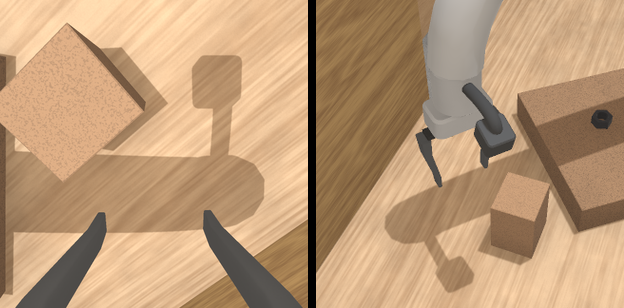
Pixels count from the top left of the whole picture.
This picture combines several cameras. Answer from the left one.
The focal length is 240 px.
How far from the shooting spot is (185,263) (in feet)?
0.824

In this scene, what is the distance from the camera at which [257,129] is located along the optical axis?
0.214m

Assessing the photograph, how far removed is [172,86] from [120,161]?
0.263 feet

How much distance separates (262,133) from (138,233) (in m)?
0.152

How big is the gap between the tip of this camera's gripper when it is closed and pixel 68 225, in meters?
0.125

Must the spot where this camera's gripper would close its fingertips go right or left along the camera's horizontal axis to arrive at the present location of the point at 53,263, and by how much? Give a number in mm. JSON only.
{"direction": "left", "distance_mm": 104}

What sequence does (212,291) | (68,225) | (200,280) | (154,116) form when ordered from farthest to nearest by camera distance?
1. (212,291)
2. (200,280)
3. (68,225)
4. (154,116)

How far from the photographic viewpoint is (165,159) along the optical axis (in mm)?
219

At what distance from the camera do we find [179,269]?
25.3 cm

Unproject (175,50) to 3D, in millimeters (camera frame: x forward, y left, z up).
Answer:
(194, -17, 84)

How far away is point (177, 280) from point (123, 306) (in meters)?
0.067

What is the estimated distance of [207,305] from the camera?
594mm

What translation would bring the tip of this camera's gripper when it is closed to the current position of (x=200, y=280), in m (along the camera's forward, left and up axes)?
(0.110, -0.050, -0.095)

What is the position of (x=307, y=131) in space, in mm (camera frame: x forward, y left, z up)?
(215, -139, 20)

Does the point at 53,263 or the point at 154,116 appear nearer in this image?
the point at 154,116

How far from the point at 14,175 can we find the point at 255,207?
231 mm

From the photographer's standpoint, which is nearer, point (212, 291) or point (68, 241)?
point (68, 241)

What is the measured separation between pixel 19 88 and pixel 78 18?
0.098 metres

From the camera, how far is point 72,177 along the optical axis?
22.2cm

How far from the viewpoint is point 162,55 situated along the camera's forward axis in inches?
7.67

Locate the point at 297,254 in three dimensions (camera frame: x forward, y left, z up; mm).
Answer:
(534, -322, -224)

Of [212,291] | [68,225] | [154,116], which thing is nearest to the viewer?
[154,116]

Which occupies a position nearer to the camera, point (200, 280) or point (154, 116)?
point (154, 116)

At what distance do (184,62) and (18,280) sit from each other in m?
0.275

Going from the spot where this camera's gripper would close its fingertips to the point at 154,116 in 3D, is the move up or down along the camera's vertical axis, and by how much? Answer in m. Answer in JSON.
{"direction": "up", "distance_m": 0.074}

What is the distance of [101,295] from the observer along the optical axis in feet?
0.852

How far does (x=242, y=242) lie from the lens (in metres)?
0.245
